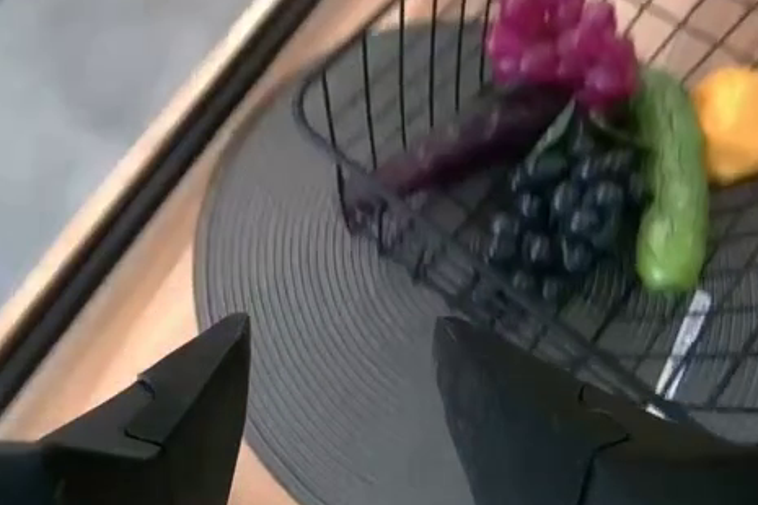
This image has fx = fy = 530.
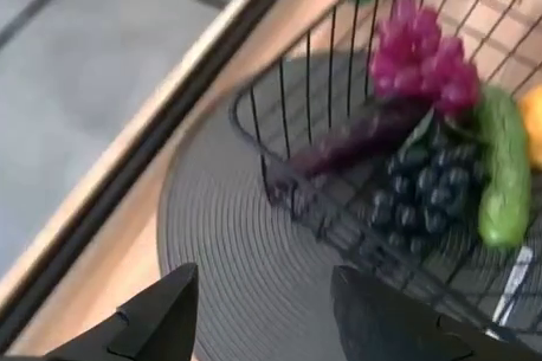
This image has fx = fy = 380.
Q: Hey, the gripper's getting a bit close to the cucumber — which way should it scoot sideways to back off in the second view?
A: Left
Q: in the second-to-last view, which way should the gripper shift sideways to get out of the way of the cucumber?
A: Left
